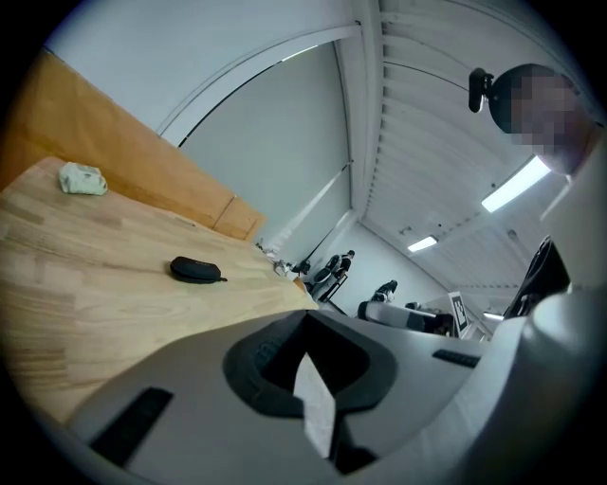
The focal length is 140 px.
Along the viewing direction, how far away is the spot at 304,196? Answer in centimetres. around 185.9 centimetres
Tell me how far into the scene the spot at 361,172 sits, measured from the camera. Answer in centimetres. around 234.9 centimetres
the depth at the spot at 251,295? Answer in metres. around 0.533 metres
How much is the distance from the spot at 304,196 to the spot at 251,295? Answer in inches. around 61.6 inches
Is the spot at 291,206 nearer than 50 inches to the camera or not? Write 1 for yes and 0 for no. 0
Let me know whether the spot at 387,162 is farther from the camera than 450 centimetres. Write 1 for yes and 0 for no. 0
